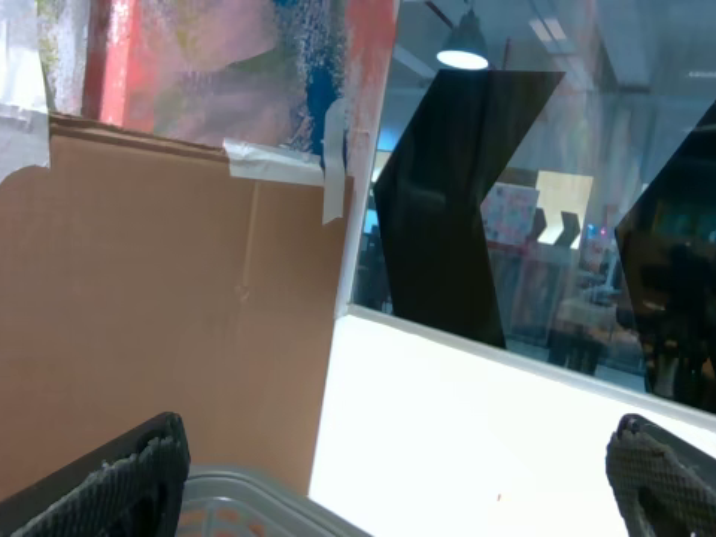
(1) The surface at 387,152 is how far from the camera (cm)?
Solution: Around 85.5 centimeters
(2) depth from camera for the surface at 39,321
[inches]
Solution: Around 19.0 inches
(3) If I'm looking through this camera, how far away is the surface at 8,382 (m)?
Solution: Around 0.471 meters
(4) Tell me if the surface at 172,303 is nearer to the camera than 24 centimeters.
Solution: No
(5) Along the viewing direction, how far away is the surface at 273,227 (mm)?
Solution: Around 705 millimeters
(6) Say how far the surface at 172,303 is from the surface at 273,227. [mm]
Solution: Around 180 millimeters
